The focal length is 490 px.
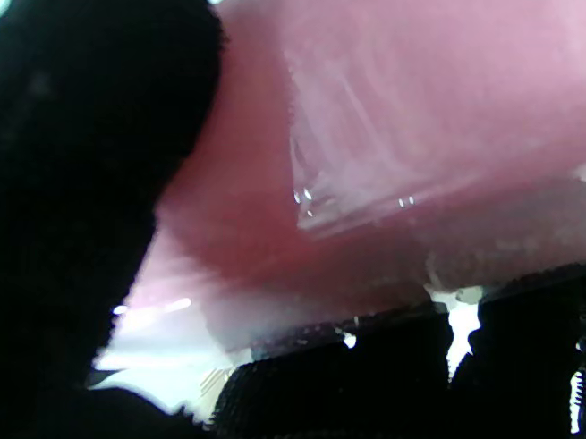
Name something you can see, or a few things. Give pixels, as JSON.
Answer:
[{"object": "bottle", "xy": [477, 80]}]

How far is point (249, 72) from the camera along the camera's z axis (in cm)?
8.1

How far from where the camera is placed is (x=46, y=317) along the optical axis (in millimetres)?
58

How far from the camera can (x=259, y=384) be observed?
0.353 ft

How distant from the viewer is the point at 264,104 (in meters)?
0.08
